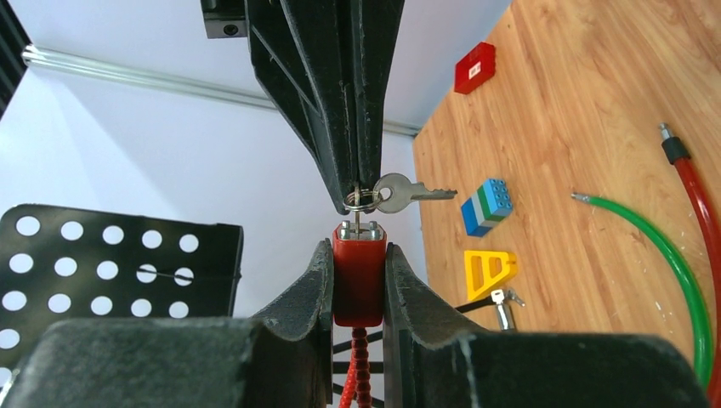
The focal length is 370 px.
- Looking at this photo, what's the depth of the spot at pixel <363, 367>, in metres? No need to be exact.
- Around 0.12m
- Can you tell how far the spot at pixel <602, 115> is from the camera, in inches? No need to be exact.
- Around 19in
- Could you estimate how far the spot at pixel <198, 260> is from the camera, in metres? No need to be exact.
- Around 0.46m
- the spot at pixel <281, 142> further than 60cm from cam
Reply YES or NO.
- YES
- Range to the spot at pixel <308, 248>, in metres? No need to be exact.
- Around 0.84m
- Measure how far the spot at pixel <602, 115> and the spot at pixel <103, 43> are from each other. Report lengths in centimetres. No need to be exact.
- Around 99cm
